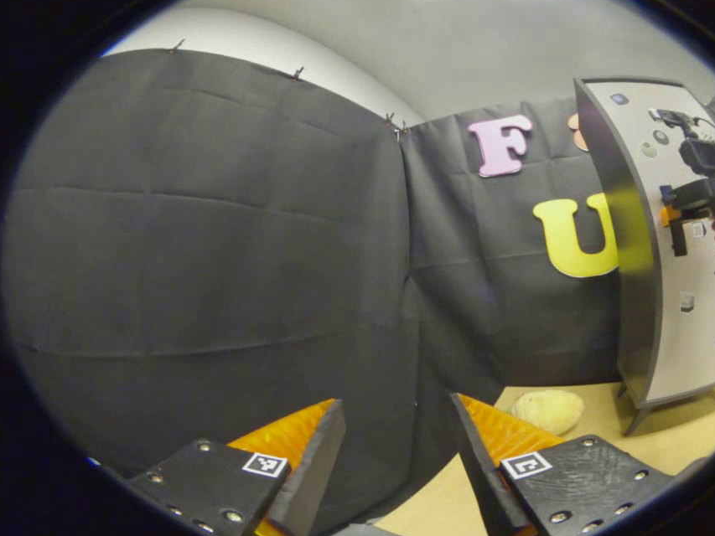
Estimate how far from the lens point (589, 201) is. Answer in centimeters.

Maybe 66.7 cm.

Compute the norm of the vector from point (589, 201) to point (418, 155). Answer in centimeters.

It comes to 80.8 cm.

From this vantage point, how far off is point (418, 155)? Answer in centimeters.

About 115.9 cm from the camera.

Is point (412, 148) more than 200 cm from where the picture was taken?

no

